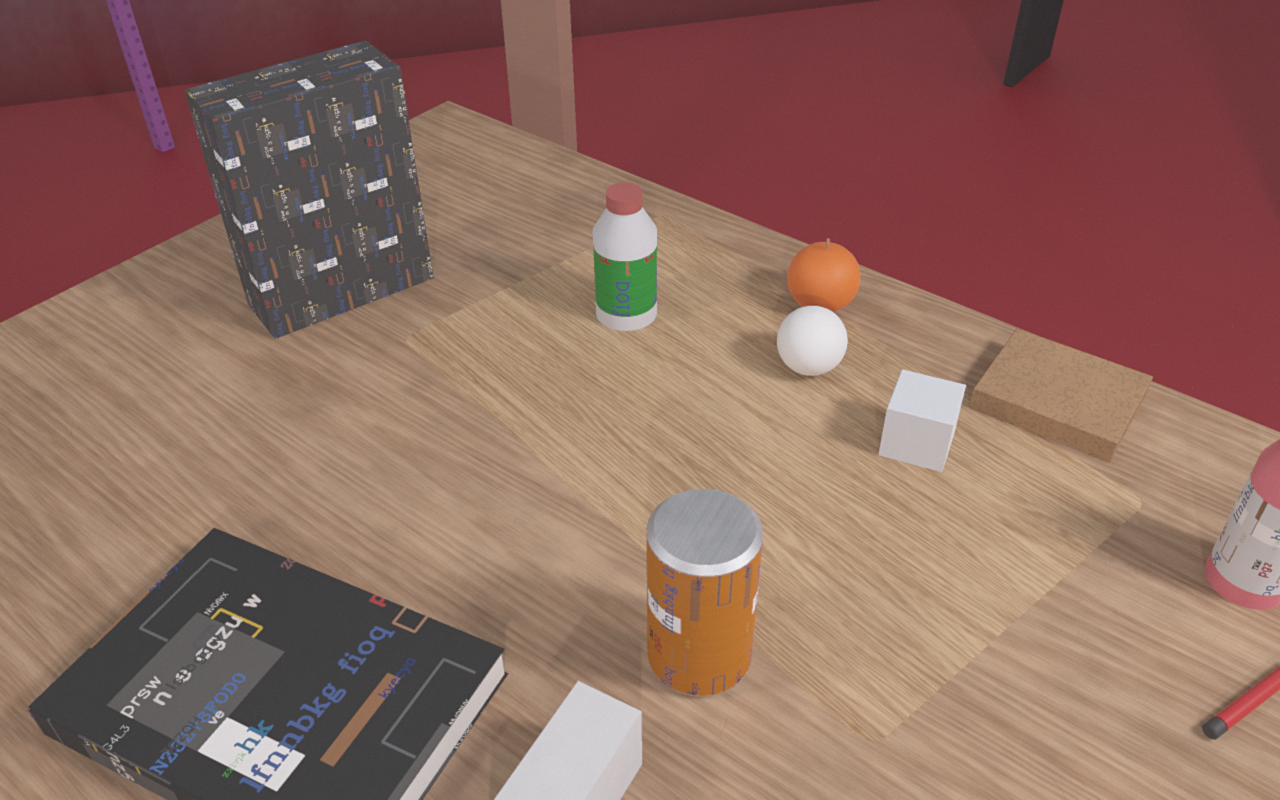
Question: Compare the depth of the can at [702, 590] and the box at [1061, 394]; which is closer to the camera?
Answer: the can

Question: Given the spot at pixel [953, 41] and the bottle at [625, 261], return the one closer to the camera.
Answer: the bottle at [625, 261]

Question: I want to know how far the spot at pixel [1275, 15] is from the camera.
Answer: 3.789 meters

Question: Estimate depth: the spot at pixel [233, 509].
Answer: 0.809 meters

Question: Check if the spot at pixel [859, 49] is closer to camera than the spot at pixel [387, 278]. (yes/no)
Answer: no

Question: What's the straight distance from the spot at pixel [188, 615] over to the can at [702, 590]?
Answer: 0.333 meters

Question: I want to know how far the spot at pixel [188, 615] is from the camera.
Answer: 0.703 meters

Question: Range to the spot at pixel [1235, 575]?
Answer: 0.725 meters

